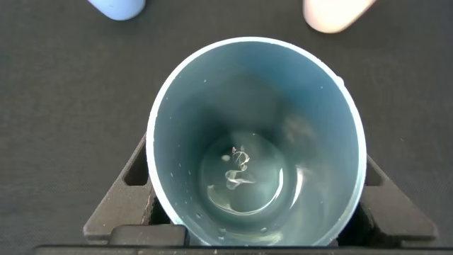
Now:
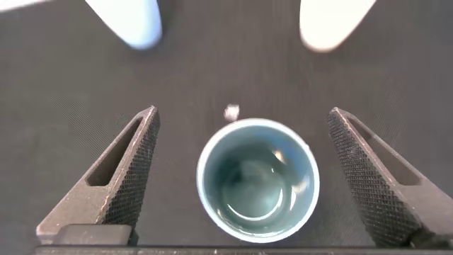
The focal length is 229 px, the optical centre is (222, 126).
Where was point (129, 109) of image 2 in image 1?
[106, 89]
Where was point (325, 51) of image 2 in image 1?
[329, 31]
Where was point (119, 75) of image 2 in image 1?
[96, 50]
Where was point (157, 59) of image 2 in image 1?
[140, 33]
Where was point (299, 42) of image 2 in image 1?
[301, 19]
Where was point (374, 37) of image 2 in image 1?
[385, 18]
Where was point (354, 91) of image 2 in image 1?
[359, 78]
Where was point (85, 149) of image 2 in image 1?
[56, 133]
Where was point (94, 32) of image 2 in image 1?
out of view
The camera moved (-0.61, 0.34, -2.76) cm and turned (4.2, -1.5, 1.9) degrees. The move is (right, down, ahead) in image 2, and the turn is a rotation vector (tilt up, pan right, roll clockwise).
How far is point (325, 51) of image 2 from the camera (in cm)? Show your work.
Match in image 1: (329, 31)
Lens distortion: small
Without the rotation = (329, 31) rotated by (-4.2, 1.5, -1.9) degrees = (330, 46)
Shift in x = 330 − 325 = 5 px, too small to triangulate
Estimated depth ≈ 27.7 cm
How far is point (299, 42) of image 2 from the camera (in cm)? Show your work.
Match in image 1: (301, 19)
Lens distortion: small
Without the rotation = (301, 19) rotated by (-4.2, 1.5, -1.9) degrees = (302, 35)
Shift in y = 35 − 42 = -7 px, too small to triangulate
Estimated depth ≈ 28.6 cm
